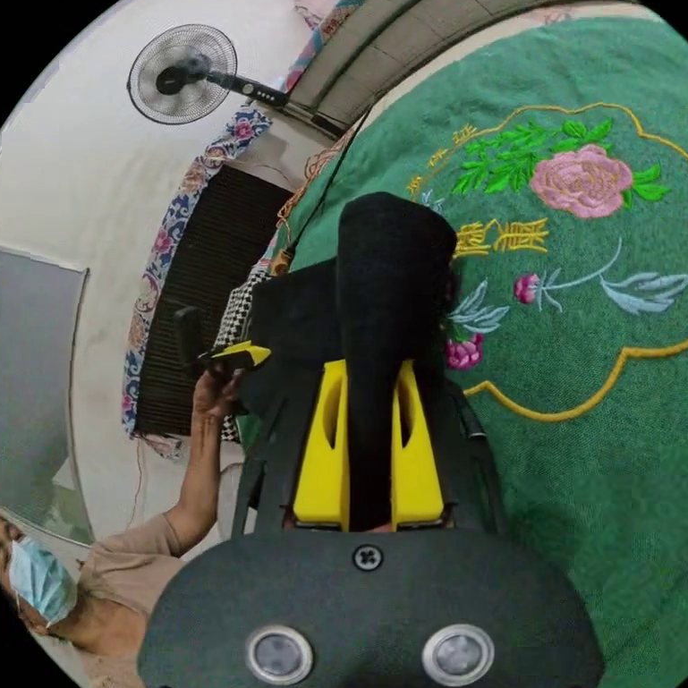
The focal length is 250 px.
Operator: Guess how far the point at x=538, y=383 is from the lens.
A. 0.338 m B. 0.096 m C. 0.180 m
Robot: B. 0.096 m
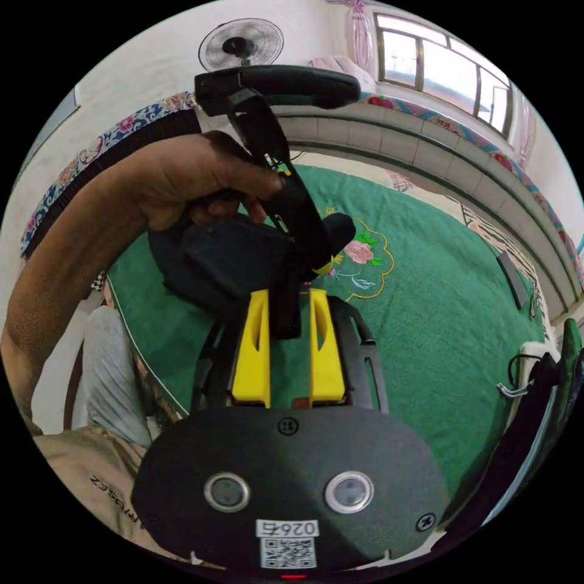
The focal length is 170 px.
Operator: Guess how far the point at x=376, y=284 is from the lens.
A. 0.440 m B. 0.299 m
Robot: B. 0.299 m
